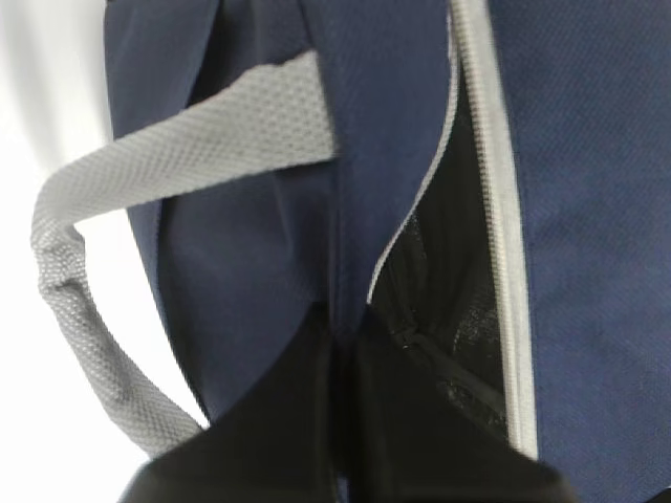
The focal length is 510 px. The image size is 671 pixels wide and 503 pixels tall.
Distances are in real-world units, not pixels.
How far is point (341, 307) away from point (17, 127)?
236mm

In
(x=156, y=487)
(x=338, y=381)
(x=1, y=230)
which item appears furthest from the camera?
(x=1, y=230)

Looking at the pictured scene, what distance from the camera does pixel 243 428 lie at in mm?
70

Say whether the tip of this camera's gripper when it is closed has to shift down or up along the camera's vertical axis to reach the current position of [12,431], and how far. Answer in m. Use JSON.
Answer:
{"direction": "down", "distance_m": 0.078}

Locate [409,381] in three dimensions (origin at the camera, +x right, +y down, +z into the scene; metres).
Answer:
(0.012, 0.024, 0.085)

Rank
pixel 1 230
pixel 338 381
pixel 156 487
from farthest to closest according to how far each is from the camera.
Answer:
1. pixel 1 230
2. pixel 338 381
3. pixel 156 487

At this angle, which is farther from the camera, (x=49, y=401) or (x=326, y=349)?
(x=49, y=401)

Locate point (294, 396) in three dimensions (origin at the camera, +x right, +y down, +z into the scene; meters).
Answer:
(-0.006, 0.025, 0.080)

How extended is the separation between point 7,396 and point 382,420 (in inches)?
11.39

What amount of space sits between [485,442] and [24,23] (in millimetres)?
287

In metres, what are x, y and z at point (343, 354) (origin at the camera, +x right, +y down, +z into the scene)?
(0.001, 0.023, 0.099)

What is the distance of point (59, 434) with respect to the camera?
0.298 m

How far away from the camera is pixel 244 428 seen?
2.75 inches

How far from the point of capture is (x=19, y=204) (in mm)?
269

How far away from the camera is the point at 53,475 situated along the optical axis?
30.1 cm

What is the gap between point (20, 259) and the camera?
0.274 meters

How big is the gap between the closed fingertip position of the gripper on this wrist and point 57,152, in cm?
22.3

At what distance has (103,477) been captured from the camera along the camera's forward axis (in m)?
0.310

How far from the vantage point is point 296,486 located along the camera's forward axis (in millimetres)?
54

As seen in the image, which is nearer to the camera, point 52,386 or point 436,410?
point 436,410

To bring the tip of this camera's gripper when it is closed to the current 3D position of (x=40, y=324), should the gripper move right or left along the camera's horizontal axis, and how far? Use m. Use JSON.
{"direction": "left", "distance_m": 0.163}

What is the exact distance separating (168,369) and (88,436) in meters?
0.058

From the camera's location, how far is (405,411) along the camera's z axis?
0.076 metres

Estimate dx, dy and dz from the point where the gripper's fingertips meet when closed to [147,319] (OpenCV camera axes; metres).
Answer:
(-0.112, 0.017, 0.180)

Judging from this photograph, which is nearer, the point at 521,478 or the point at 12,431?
the point at 521,478
